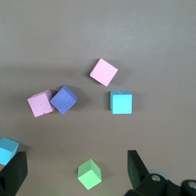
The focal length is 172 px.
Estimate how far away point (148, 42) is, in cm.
53.3
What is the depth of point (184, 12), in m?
0.513
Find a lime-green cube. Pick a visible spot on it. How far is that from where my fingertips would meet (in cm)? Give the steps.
Where the fingertips would meet: pixel (77, 152), depth ~ 16.4 cm
Lime-green cube: pixel (89, 174), depth ~ 57.6 cm
Ahead = object depth - fingertip depth = 57.6 - 16.4 = 41.2 cm
Right of the fingertips ~ 1.1 cm
Down from the fingertips ~ 22.5 cm
Total distance = sqrt(ahead**2 + right**2 + down**2) = sqrt(41.2**2 + 1.1**2 + 22.5**2) = 47.0 cm
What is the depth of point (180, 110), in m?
0.580
